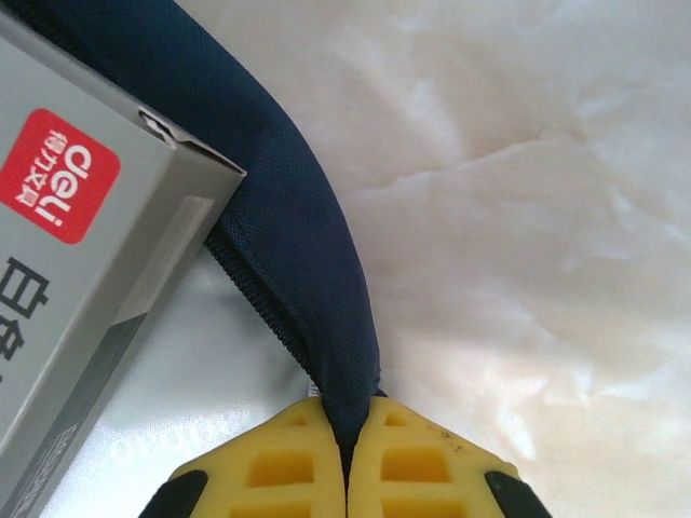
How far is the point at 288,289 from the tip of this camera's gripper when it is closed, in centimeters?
3.3

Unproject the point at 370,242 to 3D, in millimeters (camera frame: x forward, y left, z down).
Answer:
(123, -7, -6)

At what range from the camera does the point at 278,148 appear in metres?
0.108

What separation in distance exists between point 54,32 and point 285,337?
0.103 meters

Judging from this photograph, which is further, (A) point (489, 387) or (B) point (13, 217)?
(A) point (489, 387)

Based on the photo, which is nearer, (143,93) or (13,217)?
(13,217)

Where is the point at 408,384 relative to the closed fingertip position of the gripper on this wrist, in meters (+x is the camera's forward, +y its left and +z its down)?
(0.034, -0.018, 0.001)

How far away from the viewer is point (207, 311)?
129 millimetres

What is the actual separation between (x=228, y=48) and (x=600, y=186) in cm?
11.2

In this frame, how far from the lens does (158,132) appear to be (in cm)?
6.0

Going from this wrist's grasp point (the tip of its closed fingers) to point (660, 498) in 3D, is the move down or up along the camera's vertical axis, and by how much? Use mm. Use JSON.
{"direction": "down", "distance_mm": 34}

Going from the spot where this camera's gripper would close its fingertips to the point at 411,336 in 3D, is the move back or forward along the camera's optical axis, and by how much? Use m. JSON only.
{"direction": "forward", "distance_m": 0.032}

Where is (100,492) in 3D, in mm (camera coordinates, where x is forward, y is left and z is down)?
(138, 80, 75)

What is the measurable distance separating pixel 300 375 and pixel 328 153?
66 millimetres

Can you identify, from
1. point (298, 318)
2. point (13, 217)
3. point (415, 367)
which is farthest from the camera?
point (415, 367)

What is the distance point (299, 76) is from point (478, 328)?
0.292 ft

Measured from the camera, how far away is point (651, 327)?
4.73 inches

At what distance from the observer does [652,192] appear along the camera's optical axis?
0.381 ft

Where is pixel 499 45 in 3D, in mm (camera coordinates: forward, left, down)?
(115, -42, -60)

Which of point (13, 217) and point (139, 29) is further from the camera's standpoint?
point (139, 29)

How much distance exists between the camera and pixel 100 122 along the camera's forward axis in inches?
2.30

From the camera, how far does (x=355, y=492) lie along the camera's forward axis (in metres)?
0.059

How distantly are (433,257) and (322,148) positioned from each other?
0.045 meters

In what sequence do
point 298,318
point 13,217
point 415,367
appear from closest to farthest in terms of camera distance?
point 13,217, point 298,318, point 415,367

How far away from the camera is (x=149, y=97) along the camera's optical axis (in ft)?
0.368

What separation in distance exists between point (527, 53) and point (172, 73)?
0.096m

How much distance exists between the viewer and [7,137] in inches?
2.36
